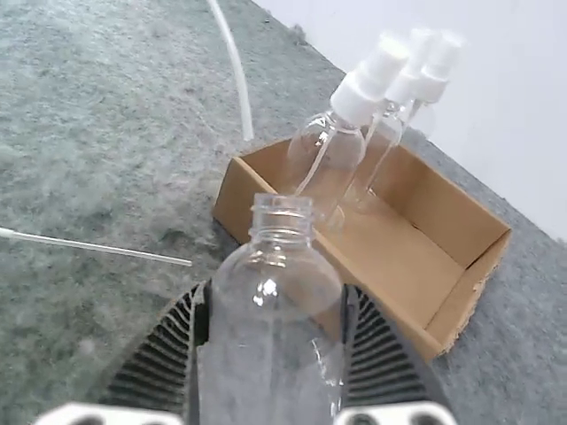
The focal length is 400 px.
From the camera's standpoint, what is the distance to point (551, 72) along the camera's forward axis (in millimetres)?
373

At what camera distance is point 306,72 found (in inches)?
18.14

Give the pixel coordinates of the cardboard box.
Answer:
(452, 291)

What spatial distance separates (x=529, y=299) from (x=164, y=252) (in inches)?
10.56

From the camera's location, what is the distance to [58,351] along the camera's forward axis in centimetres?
18.4

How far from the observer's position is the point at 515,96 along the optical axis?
0.399 meters

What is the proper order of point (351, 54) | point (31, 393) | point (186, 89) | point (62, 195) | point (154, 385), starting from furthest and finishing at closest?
point (351, 54)
point (186, 89)
point (62, 195)
point (31, 393)
point (154, 385)

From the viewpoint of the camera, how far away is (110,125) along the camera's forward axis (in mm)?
289

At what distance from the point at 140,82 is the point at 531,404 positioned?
0.365m

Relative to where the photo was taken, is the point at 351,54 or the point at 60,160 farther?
the point at 351,54

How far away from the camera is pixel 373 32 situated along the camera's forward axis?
467 mm

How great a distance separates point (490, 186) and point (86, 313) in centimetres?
40.2

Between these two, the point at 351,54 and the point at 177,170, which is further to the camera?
the point at 351,54

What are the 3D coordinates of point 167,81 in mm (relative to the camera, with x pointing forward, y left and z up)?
(350, 97, 113)

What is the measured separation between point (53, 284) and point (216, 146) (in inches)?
6.02

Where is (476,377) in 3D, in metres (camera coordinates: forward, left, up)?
(0.244, -0.119, -0.101)

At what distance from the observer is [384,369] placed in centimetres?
9.0

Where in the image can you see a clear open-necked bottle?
(271,301)

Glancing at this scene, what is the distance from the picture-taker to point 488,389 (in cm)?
24.2
